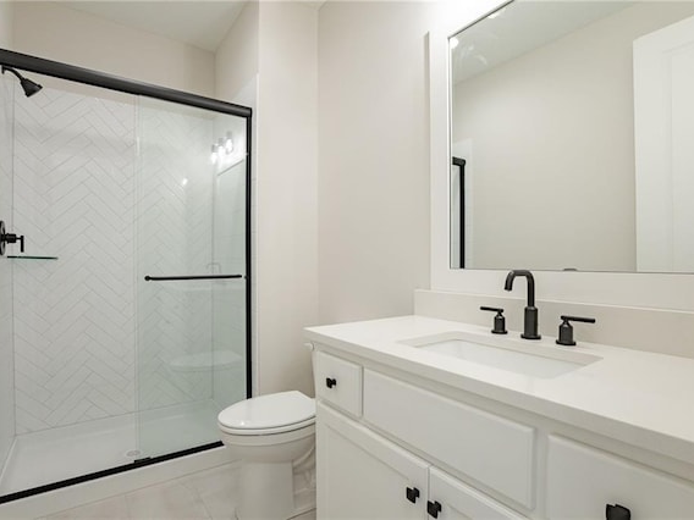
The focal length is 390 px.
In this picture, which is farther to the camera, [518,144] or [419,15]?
[419,15]

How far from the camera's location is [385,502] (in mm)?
1004

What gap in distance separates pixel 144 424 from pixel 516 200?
221 centimetres

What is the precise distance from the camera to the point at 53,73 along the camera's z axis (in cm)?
173

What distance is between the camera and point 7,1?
2031mm

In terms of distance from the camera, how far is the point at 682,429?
54 centimetres

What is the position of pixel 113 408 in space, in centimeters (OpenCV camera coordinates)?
(-152, 97, 249)

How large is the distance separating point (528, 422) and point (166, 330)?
7.17 feet

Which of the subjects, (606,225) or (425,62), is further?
(425,62)

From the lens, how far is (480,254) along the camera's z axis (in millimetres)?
1447

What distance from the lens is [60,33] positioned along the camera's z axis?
93.9 inches

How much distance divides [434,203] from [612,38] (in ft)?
2.38

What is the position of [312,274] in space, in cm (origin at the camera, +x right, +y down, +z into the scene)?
(-21, 9, 235)

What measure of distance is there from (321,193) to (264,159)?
386mm

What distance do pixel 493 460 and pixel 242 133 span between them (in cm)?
211

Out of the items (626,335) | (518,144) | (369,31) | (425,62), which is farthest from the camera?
(369,31)

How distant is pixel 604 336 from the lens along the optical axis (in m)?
1.07

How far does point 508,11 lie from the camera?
1347mm

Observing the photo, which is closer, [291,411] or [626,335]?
[626,335]

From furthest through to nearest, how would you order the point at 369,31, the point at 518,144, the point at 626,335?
the point at 369,31 > the point at 518,144 > the point at 626,335

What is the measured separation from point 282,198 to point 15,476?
1.90m

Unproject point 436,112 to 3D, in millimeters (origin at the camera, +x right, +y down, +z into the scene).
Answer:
(359, -591, 1559)

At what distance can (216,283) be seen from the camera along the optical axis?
2.38 m
